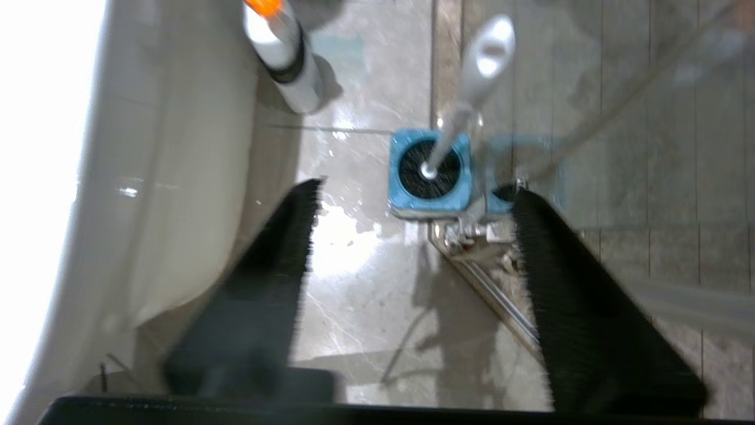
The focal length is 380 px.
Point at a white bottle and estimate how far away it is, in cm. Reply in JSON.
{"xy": [271, 24], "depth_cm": 41.3}
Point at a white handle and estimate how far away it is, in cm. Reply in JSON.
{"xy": [488, 54], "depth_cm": 21.0}
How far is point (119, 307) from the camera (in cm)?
32.5
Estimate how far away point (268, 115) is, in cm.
64.9
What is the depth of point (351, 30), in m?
0.665
